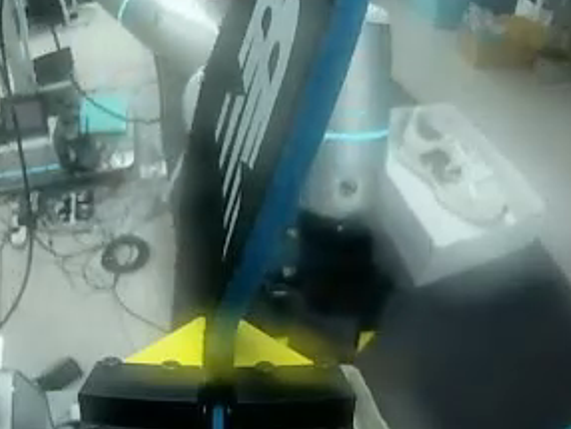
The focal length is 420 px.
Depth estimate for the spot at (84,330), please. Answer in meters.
About 1.402m
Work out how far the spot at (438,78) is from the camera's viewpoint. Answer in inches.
About 110.5in
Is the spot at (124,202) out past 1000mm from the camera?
Yes
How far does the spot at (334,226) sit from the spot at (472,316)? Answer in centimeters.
About 40.3cm
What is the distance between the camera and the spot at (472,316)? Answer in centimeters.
About 64.9cm
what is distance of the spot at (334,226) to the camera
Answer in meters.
About 0.400m
